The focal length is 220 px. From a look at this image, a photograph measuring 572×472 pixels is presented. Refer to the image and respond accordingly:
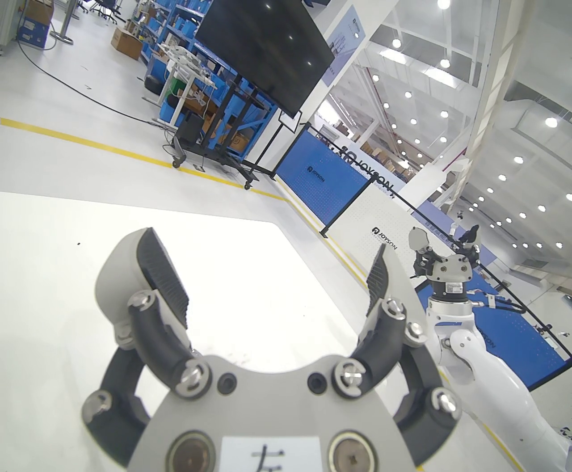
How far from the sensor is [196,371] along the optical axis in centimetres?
6.0

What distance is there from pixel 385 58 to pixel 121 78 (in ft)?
16.218

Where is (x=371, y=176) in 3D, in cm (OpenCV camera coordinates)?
(127.5, -81.1, 289.1)

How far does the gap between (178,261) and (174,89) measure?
3477mm

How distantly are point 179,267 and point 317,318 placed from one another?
0.363 metres

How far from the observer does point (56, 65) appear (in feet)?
6.454

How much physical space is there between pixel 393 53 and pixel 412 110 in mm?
1468

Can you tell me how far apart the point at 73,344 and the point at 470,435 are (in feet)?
10.203

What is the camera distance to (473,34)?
2756 millimetres

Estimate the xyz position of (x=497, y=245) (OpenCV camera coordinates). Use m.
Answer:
(5.581, 0.239, 5.095)

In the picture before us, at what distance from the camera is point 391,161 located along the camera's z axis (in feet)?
19.895

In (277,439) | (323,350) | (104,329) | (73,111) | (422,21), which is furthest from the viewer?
(422,21)

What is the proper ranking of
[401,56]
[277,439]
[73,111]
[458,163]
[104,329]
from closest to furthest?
1. [277,439]
2. [104,329]
3. [73,111]
4. [401,56]
5. [458,163]

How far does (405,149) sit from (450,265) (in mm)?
6965

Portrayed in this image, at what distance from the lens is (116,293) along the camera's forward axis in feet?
0.258

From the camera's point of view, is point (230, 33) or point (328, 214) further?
point (328, 214)

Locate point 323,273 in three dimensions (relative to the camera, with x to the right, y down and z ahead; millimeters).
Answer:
(519, 419, 2428)

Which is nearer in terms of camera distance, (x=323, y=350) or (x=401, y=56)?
(x=323, y=350)

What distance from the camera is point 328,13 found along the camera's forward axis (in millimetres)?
2434

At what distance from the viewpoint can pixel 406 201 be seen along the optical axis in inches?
101.07

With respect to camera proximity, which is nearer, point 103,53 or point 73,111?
point 73,111

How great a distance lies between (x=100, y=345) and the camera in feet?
0.770

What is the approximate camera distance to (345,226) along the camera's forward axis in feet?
10.140
